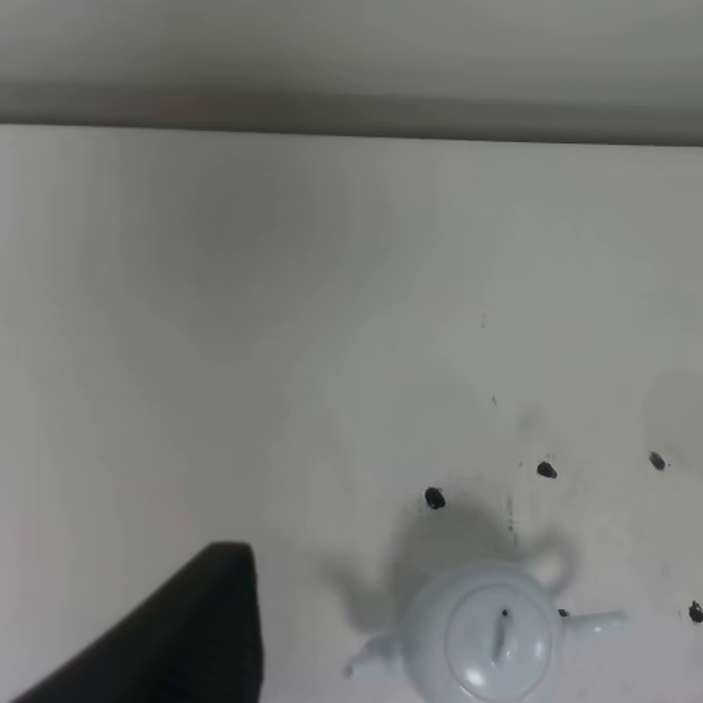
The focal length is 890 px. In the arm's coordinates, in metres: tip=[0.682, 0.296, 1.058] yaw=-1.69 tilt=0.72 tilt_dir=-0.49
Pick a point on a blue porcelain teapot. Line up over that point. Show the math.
Blue porcelain teapot: pixel (475, 661)
Going straight down, the gripper lands at: (270, 592)
Offset right in the picture ≈ 0.078 m
Offset up in the picture ≈ -0.028 m
Picture right, in the arm's axes = (cos(yaw), sin(yaw)) = (cos(-1.69), sin(-1.69)) = (-0.119, -0.993)
Picture up, in the arm's axes = (-sin(yaw), cos(yaw)) = (0.993, -0.119)
Move = offset right × picture right + offset up × picture up = 0.078 × (-0.119, -0.993) + (-0.028) × (0.993, -0.119) = (-0.037, -0.074) m
Goal = tip + move = (0.682, 0.296) + (-0.037, -0.074) = (0.645, 0.222) m
Length of the move = √((-0.037)² + (-0.074)²) = 0.083 m
Lined up already (within 0.02 m)? 0.083 ≥ 0.02, so no
